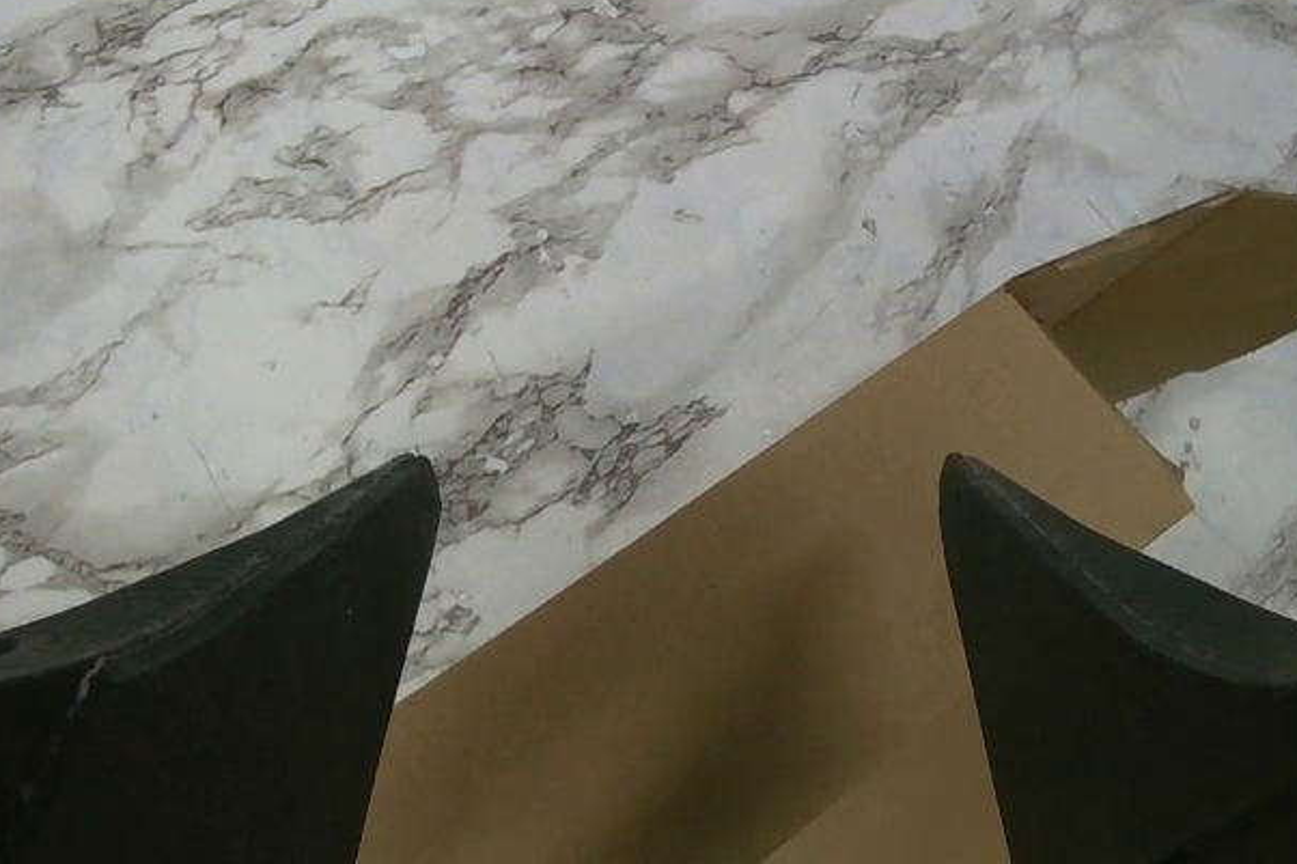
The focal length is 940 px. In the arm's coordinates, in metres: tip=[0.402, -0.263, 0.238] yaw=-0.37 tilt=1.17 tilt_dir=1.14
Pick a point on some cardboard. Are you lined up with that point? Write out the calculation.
Cardboard: at (712, 714)
Where the gripper would land if lowered straight down: (664, 506)
Error right in the image ≈ 0.008 m
Error up in the image ≈ -0.038 m
Image right, in the arm's axes = (cos(yaw), sin(yaw)) = (cos(-0.37), sin(-0.37)) = (0.932, -0.362)
Image up, in the arm's axes = (-sin(yaw), cos(yaw)) = (0.362, 0.932)
Move = error right × image right + error up × image up = 0.008 × (0.932, -0.362) + (-0.038) × (0.362, 0.932) = (-0.006, -0.038) m
Target = tip + move = (0.402, -0.263) + (-0.006, -0.038) = (0.396, -0.301) m
Distance to move = √((-0.006)² + (-0.038)²) = 0.038 m
Lined up (within 0.02 m)? 0.038 ≥ 0.02, so no
